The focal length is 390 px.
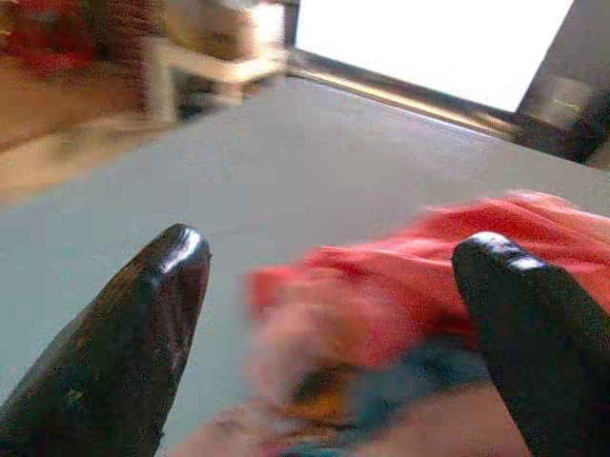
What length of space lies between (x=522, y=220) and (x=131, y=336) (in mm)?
152

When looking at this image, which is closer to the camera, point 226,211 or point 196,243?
point 196,243

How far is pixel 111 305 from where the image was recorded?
6.6 centimetres

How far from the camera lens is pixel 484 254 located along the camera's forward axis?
0.091 metres

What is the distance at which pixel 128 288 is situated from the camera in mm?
69

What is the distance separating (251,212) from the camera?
12.00 inches

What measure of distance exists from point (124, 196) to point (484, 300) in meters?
0.269

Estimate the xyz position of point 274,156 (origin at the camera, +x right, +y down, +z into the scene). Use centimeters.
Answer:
(-3.0, -6.7, 39.3)

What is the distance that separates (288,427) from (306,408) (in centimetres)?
1.1

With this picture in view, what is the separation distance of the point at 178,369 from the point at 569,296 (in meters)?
0.077

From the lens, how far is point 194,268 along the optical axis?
3.55 inches

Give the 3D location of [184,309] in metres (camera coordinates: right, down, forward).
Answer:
(-0.026, 0.019, 0.083)

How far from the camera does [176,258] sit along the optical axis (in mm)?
83

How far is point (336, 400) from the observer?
0.146 meters

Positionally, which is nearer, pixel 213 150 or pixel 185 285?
pixel 185 285

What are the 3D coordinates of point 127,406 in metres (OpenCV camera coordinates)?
(-0.029, 0.030, 0.063)

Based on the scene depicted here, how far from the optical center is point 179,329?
8.1 centimetres

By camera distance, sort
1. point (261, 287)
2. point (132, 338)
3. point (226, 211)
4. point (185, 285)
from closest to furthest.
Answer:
point (132, 338) < point (185, 285) < point (261, 287) < point (226, 211)

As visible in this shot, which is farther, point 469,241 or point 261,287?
point 261,287

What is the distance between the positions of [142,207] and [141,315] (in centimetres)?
23.7

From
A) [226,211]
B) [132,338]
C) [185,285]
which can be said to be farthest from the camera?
[226,211]

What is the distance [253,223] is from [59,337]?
0.231 m

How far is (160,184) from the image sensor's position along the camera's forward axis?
31.2cm
